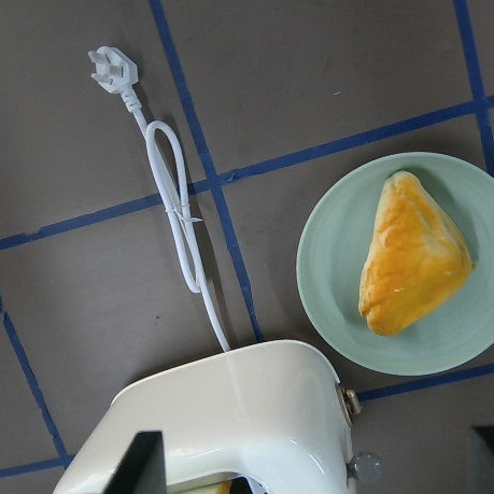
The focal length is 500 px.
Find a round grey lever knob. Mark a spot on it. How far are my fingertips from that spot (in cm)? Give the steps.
Where the fingertips would meet: pixel (313, 442), depth: about 16.0 cm
Round grey lever knob: pixel (365, 467), depth: about 35.6 cm
Ahead = object depth - fingertip depth = 35.6 - 16.0 = 19.6 cm
Right of the fingertips: about 5.0 cm
Down from the fingertips: about 9.2 cm
Total distance = sqrt(ahead^2 + right^2 + down^2) = sqrt(19.6^2 + 5.0^2 + 9.2^2) = 22.2 cm
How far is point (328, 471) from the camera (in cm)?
33.3
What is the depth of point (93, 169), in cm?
45.4
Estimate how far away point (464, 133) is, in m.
0.421
